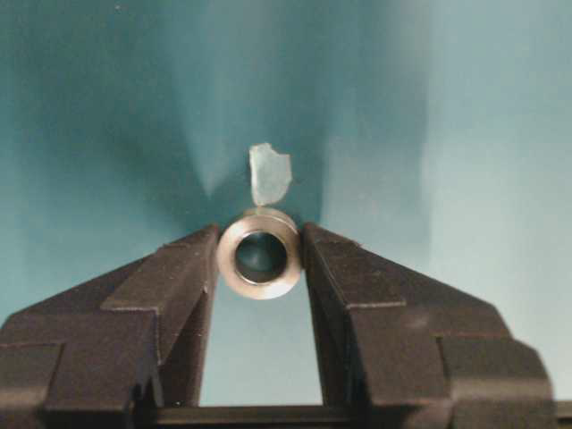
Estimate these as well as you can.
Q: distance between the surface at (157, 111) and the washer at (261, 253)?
Around 5.3 centimetres.
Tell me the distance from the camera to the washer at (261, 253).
Around 17.5 centimetres.
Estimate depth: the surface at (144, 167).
Around 15.5 centimetres.
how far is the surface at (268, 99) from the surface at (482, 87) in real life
Around 5.7 centimetres.
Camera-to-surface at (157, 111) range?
Around 15.1 centimetres.
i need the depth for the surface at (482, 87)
Around 15.1 centimetres.
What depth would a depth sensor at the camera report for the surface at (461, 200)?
Around 15.9 centimetres.
